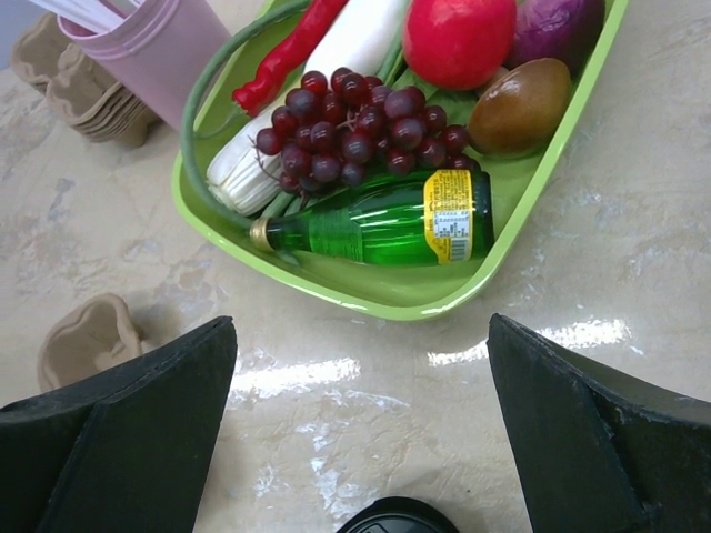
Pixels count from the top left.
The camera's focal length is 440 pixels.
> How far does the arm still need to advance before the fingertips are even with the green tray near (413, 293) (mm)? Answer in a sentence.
Along the tool axis, the green tray near (413, 293) sits beyond the tool tip by 122 millimeters.
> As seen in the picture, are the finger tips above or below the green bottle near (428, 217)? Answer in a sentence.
In the picture, the finger tips are below the green bottle near (428, 217).
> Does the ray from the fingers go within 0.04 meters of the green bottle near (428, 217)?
No.
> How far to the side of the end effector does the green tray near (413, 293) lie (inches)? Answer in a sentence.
The sideways correction needed to align the end effector with the green tray near (413, 293) is 1.5 inches to the right.
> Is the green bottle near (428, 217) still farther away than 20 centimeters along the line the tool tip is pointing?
No.
